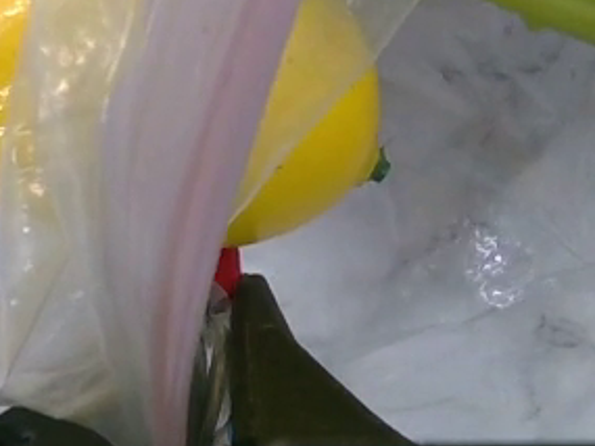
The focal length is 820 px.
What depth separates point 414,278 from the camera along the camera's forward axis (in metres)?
0.214

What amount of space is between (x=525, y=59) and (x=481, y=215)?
0.041 meters

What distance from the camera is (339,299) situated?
214 millimetres

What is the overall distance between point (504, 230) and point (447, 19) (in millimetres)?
56

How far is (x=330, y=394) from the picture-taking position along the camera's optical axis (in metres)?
0.090

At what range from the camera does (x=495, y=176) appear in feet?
0.697

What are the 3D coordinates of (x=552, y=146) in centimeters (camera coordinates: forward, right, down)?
(21.2, 6.5, -2.0)

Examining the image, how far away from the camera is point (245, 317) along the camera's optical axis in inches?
4.50

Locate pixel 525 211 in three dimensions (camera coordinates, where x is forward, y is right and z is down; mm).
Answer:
(214, 58, -3)

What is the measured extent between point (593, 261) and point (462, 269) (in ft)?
0.112

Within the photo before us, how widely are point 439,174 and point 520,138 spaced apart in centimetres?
2.3

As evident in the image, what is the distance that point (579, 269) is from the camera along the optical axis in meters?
0.216

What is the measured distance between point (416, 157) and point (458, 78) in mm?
23

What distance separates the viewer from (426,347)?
0.216 metres

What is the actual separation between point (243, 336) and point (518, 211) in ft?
0.412

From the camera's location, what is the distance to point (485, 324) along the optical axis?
21.7 centimetres

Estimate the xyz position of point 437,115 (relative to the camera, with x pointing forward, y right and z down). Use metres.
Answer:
(0.210, 0.035, -0.028)

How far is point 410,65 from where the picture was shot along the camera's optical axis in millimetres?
208
